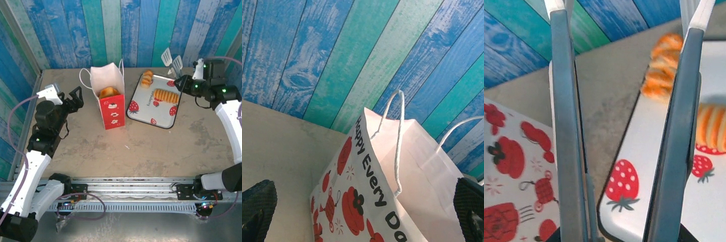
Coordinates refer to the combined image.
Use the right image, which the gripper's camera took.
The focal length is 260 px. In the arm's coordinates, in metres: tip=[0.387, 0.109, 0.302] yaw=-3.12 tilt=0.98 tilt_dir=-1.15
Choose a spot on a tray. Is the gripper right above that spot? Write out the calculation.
Tray: at (723, 215)
Spot straight below the gripper: (621, 235)
Gap right in the picture ≈ -0.013 m, after correcting for the viewing angle (in raw pixels, the point is right of the landing spot)
Gap up in the picture ≈ 0.038 m
Picture right, in the arm's axes = (cos(yaw), sin(yaw)) = (cos(-3.12), sin(-3.12)) = (-1.000, -0.022)
Picture up, in the arm's axes = (-sin(yaw), cos(yaw)) = (0.022, -1.000)
Move = gap right × picture right + gap up × picture up = -0.013 × (-1.000, -0.022) + 0.038 × (0.022, -1.000) = (0.014, -0.038) m
New position = tip + move = (0.387, 0.109) + (0.014, -0.038) = (0.401, 0.071) m
Distance to move = √(0.014² + (-0.038)²) = 0.040 m
Lined up (within 0.02 m)? 0.040 ≥ 0.02, so no
